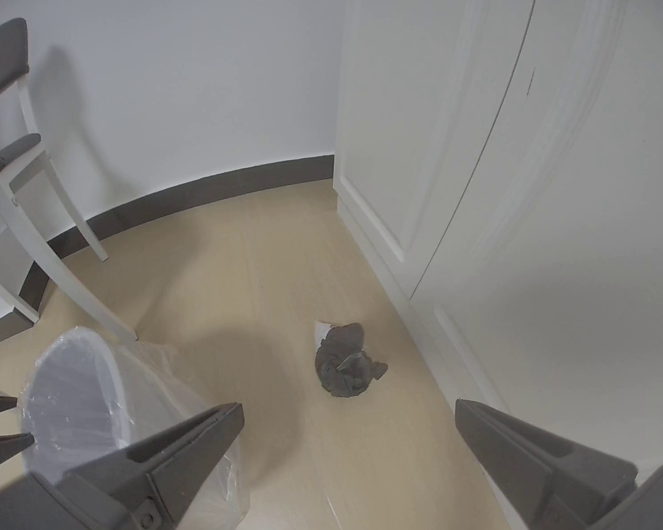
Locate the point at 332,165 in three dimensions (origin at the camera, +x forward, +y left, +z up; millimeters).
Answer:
(817, -2, 363)

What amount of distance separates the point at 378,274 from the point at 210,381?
422 mm

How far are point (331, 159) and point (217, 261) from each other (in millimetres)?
521

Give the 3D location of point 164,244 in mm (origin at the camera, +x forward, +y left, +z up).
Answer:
(607, 497, 71)

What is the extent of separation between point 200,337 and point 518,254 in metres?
0.537

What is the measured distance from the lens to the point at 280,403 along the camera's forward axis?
353mm

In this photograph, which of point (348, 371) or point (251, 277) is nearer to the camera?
point (348, 371)

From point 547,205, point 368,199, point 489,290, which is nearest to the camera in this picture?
point 547,205

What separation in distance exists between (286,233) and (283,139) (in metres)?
0.316

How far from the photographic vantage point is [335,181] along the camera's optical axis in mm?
613

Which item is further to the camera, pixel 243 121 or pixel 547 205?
pixel 243 121

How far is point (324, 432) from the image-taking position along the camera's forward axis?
1.065 ft

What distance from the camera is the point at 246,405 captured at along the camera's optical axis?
347 mm

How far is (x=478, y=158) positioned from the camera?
0.202 metres

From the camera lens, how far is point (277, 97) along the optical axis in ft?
1.928

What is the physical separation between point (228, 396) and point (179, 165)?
660mm

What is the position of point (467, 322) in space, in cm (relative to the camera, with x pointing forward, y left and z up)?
(26.6, -17.8, -7.2)

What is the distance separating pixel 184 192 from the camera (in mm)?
679

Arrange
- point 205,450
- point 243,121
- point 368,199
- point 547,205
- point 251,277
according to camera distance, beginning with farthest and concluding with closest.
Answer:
point 243,121, point 251,277, point 368,199, point 547,205, point 205,450

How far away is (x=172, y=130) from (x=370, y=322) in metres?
0.735

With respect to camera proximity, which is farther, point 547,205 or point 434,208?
point 434,208

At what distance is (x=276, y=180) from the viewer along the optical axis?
2.565ft

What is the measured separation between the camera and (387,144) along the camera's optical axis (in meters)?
0.351
